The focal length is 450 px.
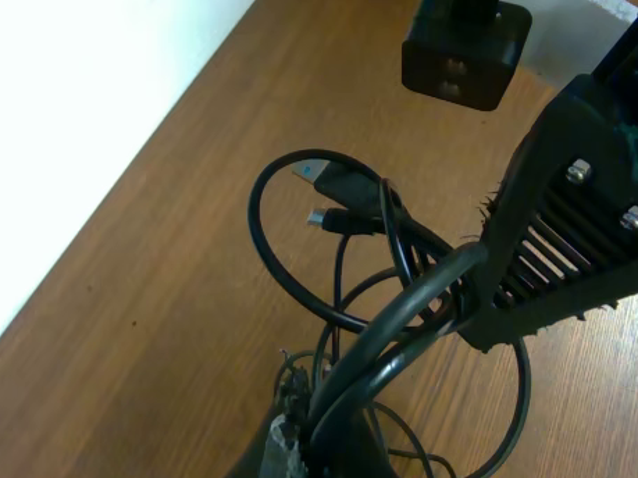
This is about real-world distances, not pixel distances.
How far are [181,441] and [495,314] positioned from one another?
310 mm

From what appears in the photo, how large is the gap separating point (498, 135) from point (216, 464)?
1.325 ft

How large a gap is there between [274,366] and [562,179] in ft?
0.993

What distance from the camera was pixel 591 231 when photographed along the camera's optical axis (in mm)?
131

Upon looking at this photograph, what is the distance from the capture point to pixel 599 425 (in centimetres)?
32.5

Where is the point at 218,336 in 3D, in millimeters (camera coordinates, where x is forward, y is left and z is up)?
(405, 89, -87)

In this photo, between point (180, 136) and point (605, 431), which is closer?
point (605, 431)

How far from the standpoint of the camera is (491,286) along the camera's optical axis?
146mm

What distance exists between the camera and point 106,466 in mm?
367

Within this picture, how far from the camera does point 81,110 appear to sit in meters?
0.447

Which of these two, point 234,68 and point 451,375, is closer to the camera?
point 451,375

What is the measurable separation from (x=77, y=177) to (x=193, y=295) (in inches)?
7.12

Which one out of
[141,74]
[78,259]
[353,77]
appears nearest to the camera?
[78,259]

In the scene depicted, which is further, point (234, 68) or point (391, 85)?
point (234, 68)

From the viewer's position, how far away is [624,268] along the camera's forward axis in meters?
0.129

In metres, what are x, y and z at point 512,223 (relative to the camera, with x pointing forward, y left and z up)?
(0.140, -0.060, 0.005)

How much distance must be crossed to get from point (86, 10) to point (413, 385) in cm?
44.4

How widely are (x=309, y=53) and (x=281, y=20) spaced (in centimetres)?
8.4

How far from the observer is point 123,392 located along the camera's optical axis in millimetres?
394

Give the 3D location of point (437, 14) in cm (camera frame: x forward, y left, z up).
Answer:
(15.3, -4.1, 7.7)

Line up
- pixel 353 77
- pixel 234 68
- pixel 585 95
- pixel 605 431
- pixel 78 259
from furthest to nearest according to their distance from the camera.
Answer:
pixel 234 68, pixel 353 77, pixel 78 259, pixel 605 431, pixel 585 95

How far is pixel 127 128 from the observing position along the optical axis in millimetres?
506

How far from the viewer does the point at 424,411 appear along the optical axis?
34.8 cm
